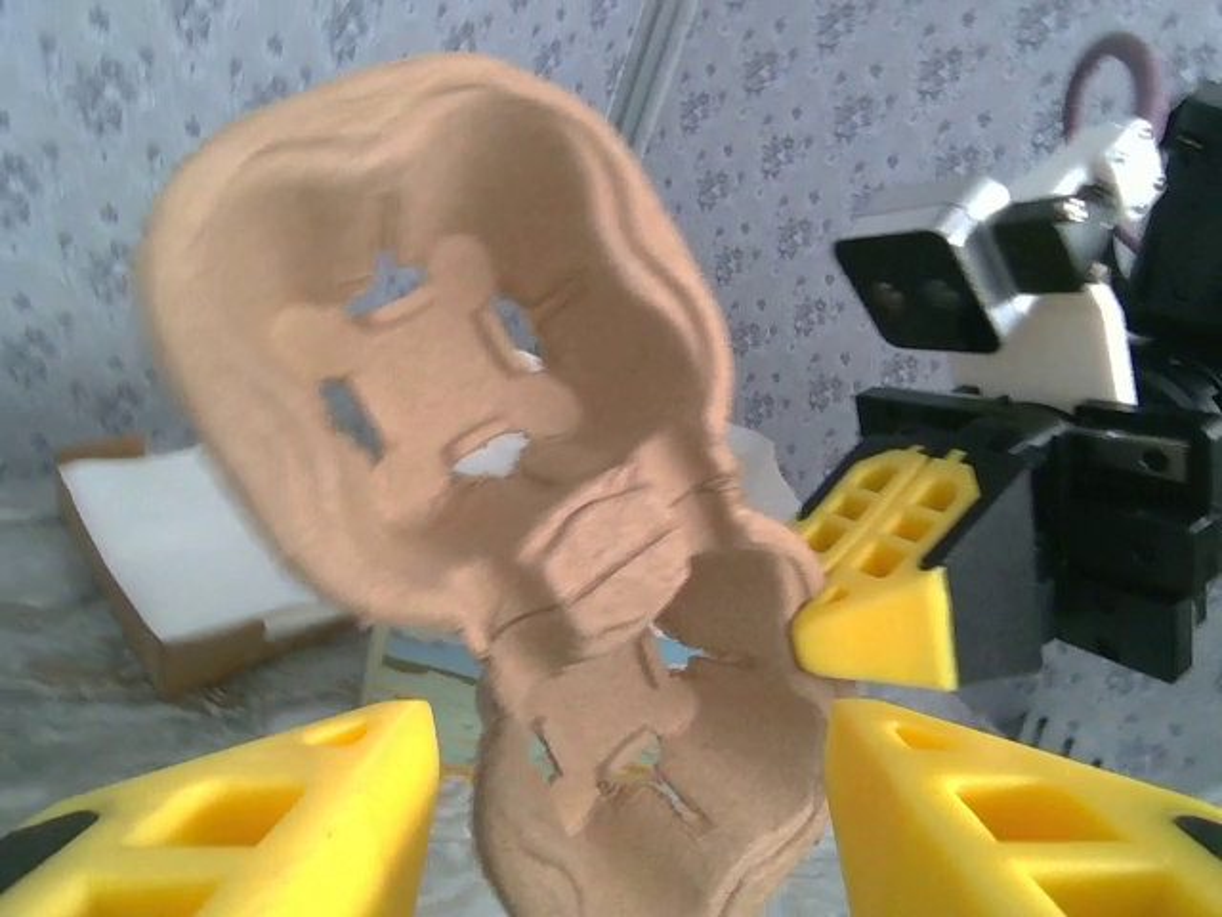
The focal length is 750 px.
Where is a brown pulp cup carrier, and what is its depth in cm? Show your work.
Location: (455, 163)
Endpoints: (343, 604), (731, 379)
Span in the image = √((731 − 343)² + (604 − 379)²) = 449 px
Actual span ≈ 9.3 cm
Distance from the camera = focal length × actual span / span in the image = 750 × 9.3 / 449 = 15.5 cm
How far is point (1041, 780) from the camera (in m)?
0.07
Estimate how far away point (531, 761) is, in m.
0.15
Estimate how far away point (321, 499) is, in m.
0.14
